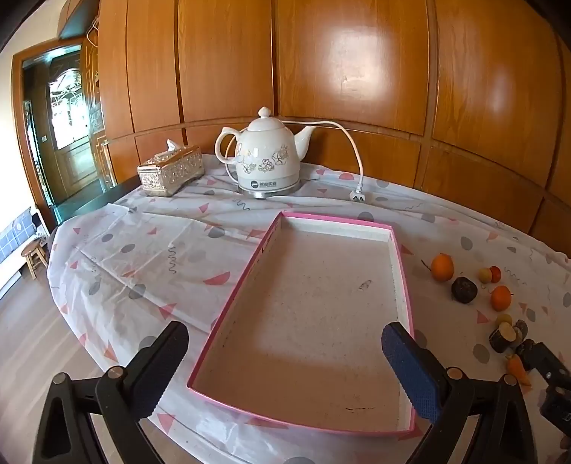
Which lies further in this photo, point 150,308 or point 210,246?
point 210,246

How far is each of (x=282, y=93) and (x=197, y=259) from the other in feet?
1.554

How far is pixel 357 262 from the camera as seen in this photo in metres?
0.305

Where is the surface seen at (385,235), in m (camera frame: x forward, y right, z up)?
(0.345, 0.159, -0.003)

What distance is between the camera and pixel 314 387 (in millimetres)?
162

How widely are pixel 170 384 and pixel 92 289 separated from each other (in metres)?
0.234

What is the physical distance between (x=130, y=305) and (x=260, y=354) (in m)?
0.191

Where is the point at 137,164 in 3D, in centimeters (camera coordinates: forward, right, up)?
(95.1, -73.4, 35.6)

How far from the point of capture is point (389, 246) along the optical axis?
33.1 cm

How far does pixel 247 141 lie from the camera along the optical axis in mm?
473

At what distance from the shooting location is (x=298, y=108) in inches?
21.26

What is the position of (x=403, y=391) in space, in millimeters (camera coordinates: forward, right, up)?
(145, 103, -135)

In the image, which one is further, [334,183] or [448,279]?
[334,183]

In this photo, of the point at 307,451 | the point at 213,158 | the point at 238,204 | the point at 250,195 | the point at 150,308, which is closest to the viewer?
the point at 307,451

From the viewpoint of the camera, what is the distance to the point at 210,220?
0.427m

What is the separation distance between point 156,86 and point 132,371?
0.981 m

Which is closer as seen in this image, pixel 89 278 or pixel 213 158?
pixel 89 278

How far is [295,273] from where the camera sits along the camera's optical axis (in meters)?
0.290

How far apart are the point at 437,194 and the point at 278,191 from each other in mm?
393

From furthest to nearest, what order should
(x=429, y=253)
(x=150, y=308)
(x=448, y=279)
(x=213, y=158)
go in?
(x=213, y=158) → (x=429, y=253) → (x=448, y=279) → (x=150, y=308)

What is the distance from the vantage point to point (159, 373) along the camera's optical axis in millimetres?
68

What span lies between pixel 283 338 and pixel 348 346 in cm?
6.4

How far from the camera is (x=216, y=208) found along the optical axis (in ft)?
1.551
